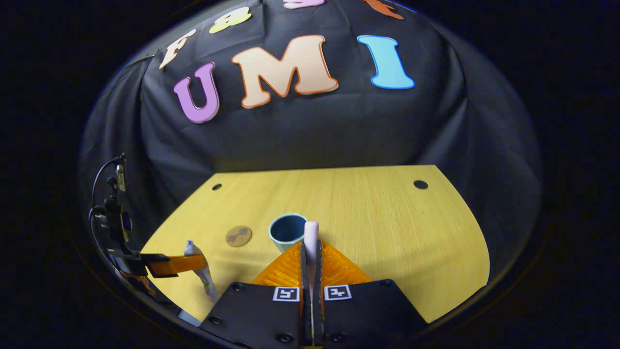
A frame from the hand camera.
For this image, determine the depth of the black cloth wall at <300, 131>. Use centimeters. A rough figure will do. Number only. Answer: 56
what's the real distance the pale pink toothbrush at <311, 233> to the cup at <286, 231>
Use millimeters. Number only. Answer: 204
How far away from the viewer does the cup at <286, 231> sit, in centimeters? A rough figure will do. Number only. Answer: 32
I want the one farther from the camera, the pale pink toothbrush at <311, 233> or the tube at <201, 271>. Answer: tube
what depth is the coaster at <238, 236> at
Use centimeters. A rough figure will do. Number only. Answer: 38
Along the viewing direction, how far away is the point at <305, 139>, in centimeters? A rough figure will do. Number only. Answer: 58
